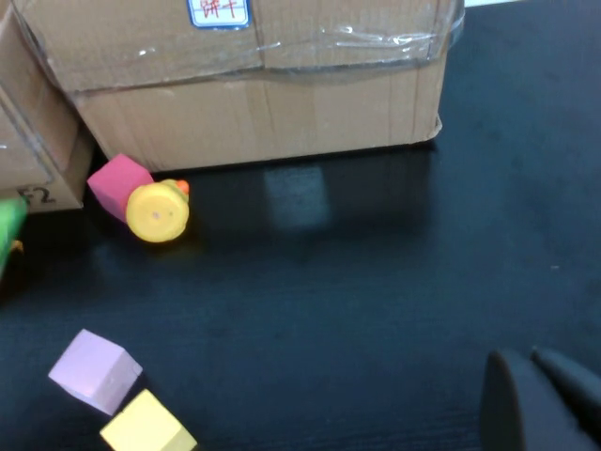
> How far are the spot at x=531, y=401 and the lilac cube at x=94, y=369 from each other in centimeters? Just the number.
31.5
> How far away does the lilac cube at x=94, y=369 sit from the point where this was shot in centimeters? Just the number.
35.6
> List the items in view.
cardboard boxes, coloured cubes, yellow toy duck, green object, dark gripper part
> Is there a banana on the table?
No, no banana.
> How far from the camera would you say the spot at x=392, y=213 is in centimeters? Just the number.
44.6
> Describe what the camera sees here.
A dark tabletop with taped cardboard boxes at the back, a few coloured cubes and a yellow rubber duck, plus a green object at the left edge and a dark gripper part at the lower right.
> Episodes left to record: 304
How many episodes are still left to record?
There are 304 episodes left to record.
